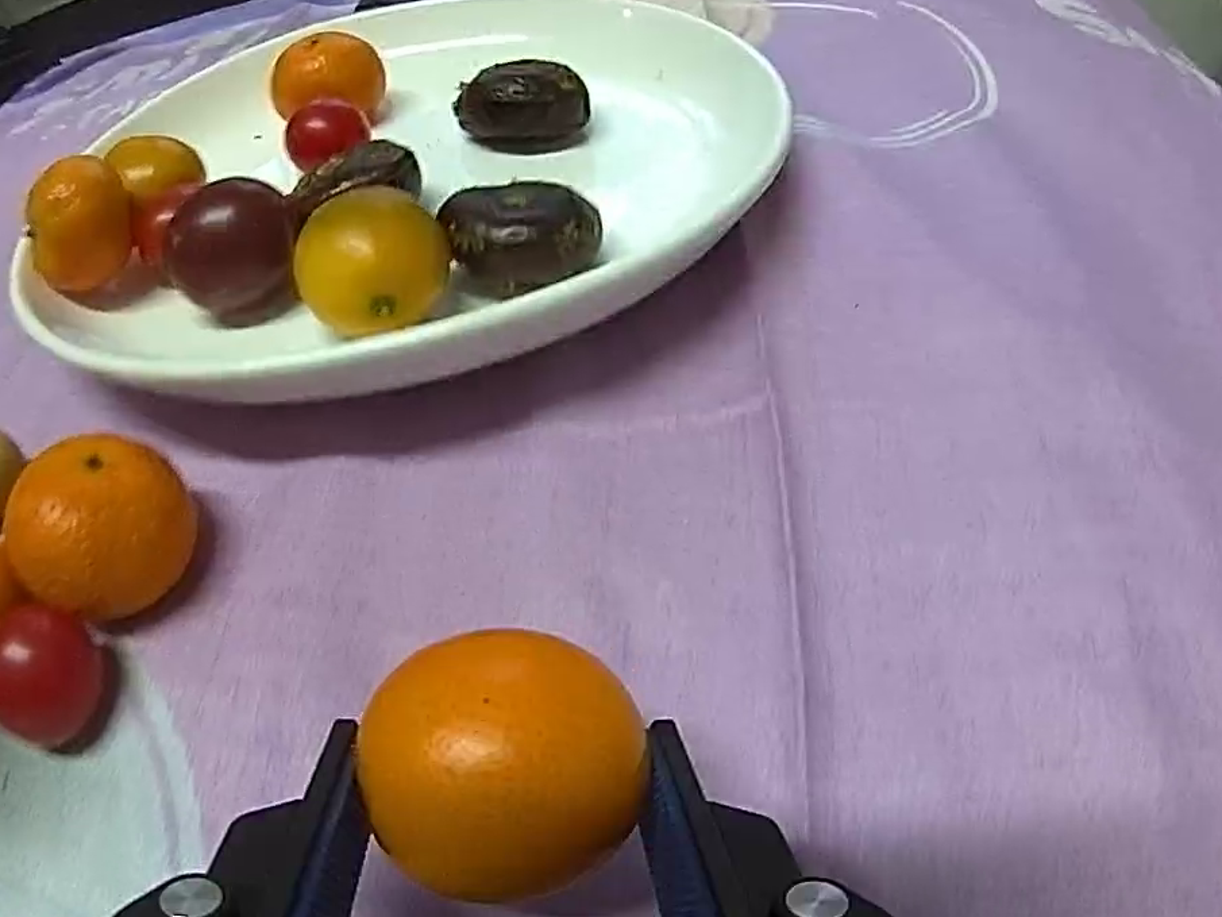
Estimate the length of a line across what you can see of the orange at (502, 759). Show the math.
Actual size ≈ 3.6 cm
Edge pixels: (469, 633), (538, 893)
Apparent size = √((538 − 469)² + (893 − 633)²) = 269 px
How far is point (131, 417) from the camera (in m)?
0.22
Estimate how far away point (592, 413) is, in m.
0.19
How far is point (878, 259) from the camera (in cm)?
20.3
